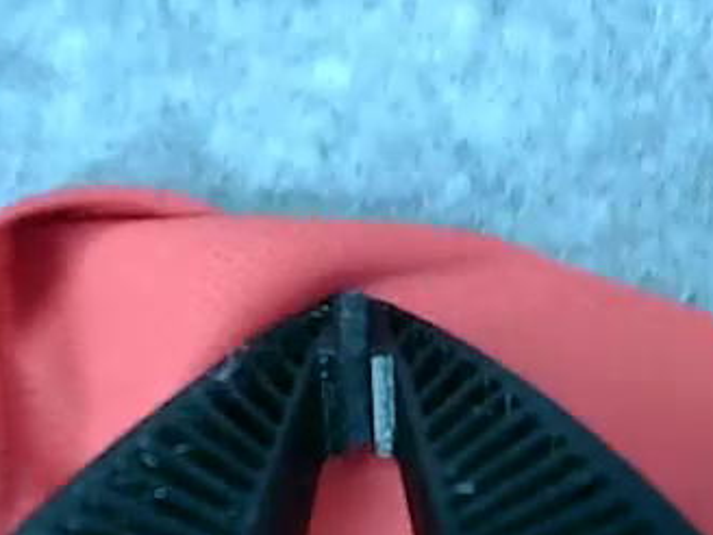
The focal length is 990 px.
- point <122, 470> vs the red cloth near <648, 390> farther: The red cloth near <648, 390>.
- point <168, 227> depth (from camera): 113 mm.
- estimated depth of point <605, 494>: 94 mm.
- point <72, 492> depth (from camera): 96 mm.
